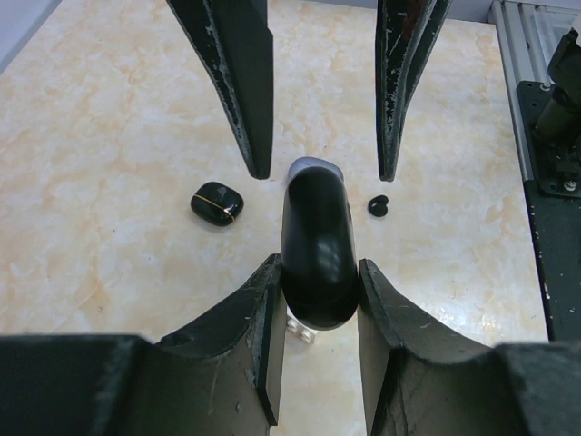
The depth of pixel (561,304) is 381 mm.
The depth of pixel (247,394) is 69 mm.
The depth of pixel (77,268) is 415 mm.
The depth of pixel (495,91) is 543 mm.
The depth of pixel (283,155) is 486 mm.
